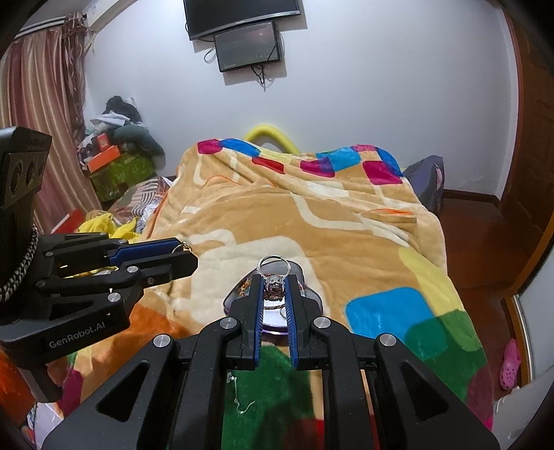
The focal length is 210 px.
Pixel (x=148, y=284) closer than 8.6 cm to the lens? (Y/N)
N.
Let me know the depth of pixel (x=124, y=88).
About 122.2 cm.
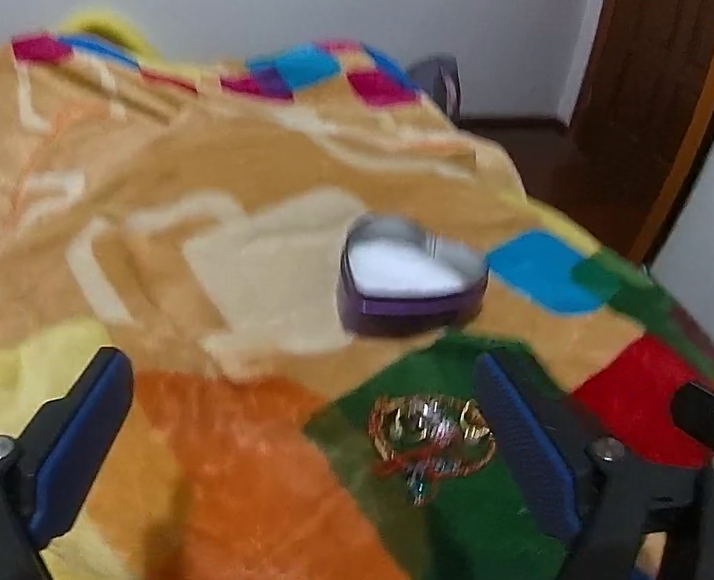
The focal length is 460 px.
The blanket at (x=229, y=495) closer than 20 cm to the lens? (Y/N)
Y.
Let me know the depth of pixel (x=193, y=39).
About 123.2 cm.
